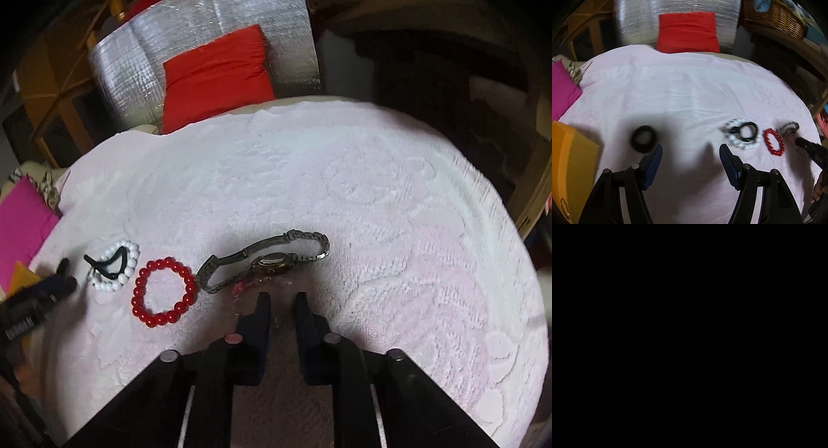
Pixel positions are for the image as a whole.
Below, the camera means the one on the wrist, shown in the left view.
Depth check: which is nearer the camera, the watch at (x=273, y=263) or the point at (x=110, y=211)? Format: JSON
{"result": "watch at (x=273, y=263)"}

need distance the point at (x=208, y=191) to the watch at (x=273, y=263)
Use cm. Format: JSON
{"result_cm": 12}

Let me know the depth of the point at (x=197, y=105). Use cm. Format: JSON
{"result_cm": 54}

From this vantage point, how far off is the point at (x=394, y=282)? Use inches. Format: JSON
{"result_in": 5}

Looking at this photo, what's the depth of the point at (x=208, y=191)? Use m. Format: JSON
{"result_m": 0.21}

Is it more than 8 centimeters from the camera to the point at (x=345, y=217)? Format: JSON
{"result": true}

